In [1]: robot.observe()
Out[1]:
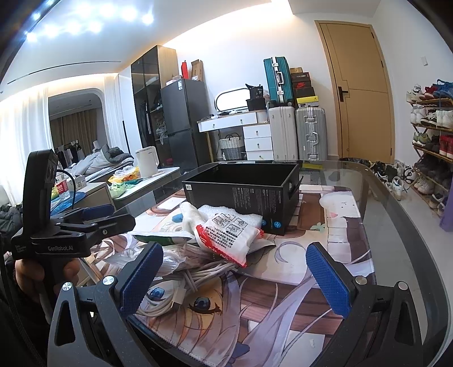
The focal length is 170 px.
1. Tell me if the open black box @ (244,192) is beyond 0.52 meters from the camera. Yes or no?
no
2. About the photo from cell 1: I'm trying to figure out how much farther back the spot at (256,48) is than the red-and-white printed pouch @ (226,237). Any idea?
about 1.667 meters
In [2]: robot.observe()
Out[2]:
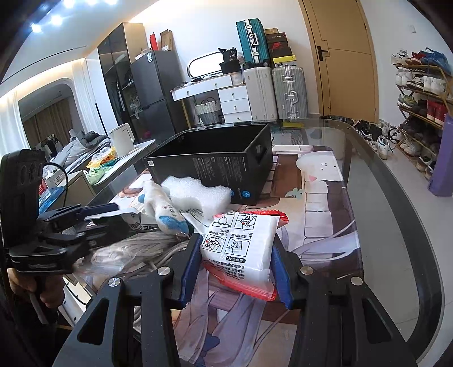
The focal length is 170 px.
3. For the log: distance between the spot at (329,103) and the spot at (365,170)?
about 2.280 meters
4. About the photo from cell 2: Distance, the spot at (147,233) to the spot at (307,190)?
about 0.206 meters
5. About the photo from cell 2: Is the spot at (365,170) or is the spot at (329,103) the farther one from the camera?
the spot at (329,103)
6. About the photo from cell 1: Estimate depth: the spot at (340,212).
about 0.262 meters
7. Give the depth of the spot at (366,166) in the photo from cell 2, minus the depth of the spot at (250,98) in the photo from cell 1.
-1.639 meters
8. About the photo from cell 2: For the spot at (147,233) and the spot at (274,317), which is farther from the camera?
the spot at (147,233)
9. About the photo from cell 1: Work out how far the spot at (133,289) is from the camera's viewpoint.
about 0.062 meters
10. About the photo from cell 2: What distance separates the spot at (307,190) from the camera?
about 0.228 meters
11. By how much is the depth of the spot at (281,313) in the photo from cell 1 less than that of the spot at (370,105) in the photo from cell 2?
1.493 meters
